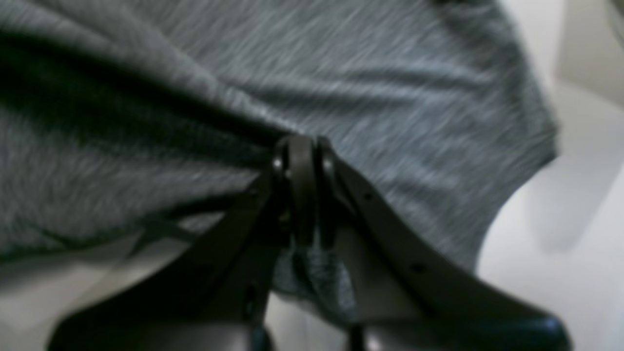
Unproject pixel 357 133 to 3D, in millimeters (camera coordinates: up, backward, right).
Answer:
(29, -182, 30)

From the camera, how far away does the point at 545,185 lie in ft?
0.760

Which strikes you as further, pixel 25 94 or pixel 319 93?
pixel 319 93

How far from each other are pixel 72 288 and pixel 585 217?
383 millimetres

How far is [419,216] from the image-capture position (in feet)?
0.599

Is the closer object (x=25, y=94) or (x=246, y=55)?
(x=25, y=94)

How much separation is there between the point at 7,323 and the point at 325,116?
0.189 metres

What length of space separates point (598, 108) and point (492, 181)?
19.5 cm

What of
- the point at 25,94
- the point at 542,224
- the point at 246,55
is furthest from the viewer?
the point at 542,224

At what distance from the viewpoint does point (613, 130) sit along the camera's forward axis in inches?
11.00

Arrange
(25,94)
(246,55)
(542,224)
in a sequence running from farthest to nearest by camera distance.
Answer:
(542,224)
(246,55)
(25,94)

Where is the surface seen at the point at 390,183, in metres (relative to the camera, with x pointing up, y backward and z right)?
(-0.005, -0.182, 0.053)

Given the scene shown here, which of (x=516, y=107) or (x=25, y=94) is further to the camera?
(x=516, y=107)

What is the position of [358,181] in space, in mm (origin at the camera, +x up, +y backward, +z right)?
(-2, -91, 15)

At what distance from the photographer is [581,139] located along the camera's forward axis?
25.9 centimetres

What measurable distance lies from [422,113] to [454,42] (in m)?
0.082

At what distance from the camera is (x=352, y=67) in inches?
7.46

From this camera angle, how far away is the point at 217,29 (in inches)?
6.50

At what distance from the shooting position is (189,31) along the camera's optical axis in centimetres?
16.0

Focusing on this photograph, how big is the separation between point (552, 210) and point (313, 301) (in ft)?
0.744

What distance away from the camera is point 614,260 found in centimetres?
24.5

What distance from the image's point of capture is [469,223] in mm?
193

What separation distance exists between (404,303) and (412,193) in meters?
0.141
